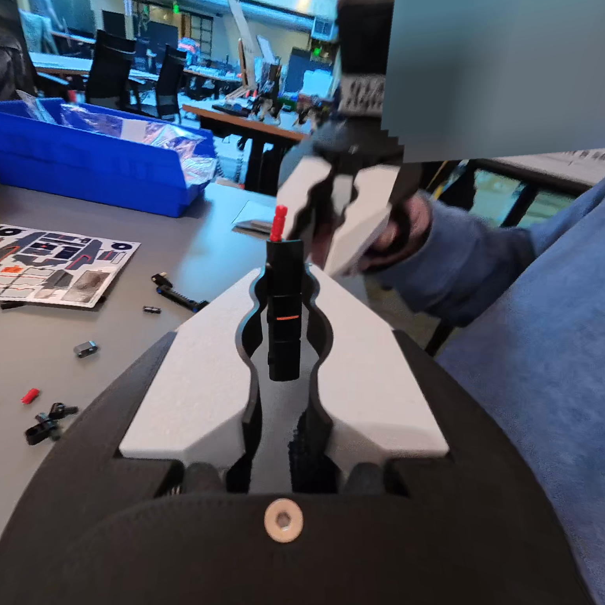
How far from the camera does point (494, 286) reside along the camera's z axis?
0.33m

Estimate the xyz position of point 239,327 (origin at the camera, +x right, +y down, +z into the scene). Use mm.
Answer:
(-19, 8, 95)

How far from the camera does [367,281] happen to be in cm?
214.7

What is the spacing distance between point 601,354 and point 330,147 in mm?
200

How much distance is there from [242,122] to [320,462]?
161.1 cm

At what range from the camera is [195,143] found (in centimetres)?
55.8

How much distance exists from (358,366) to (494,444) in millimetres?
32

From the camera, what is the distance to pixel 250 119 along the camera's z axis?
59.74 inches

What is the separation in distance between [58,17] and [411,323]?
6899 millimetres

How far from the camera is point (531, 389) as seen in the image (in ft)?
0.64

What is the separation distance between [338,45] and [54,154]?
430mm

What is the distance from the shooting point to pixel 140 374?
78 mm

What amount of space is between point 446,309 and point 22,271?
43.1 centimetres

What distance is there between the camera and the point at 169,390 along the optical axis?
0.07m

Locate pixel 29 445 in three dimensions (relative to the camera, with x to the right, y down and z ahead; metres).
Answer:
(-0.166, 0.087, 0.183)

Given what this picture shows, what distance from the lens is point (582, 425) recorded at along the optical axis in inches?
6.42

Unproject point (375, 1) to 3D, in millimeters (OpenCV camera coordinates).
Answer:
(40, -166, 176)

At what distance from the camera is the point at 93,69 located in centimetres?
180.2
